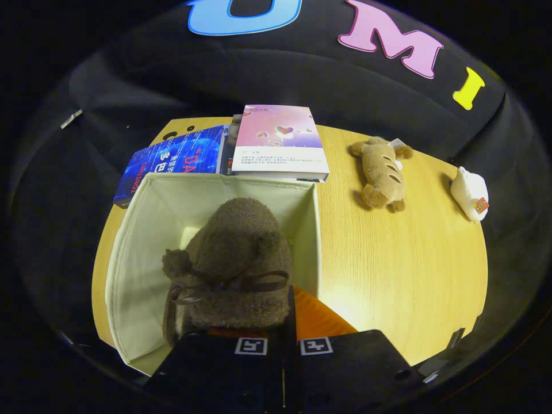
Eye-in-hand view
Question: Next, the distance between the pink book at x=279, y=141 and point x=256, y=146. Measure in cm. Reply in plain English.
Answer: Roughly 4.5 centimeters.

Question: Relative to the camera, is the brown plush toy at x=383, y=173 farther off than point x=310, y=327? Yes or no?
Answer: yes

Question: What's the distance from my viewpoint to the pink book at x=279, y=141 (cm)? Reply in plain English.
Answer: About 33.1 centimeters from the camera.

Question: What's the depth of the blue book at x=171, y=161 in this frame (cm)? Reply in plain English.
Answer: Estimated at 36.1 centimeters.

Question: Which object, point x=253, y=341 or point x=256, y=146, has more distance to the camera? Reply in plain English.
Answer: Point x=256, y=146, I'd say.

